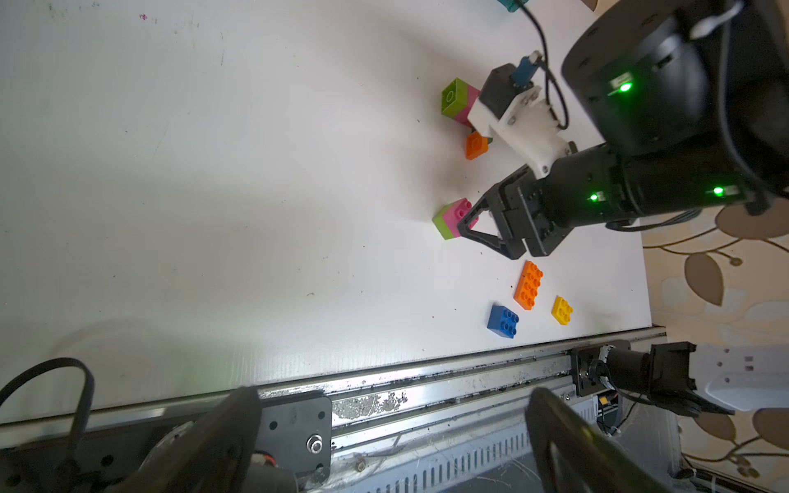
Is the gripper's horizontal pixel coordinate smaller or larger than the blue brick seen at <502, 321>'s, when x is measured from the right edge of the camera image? Larger.
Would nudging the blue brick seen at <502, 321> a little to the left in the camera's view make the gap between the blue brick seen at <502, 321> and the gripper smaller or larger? Smaller.
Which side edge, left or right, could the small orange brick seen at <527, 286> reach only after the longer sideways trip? Left.
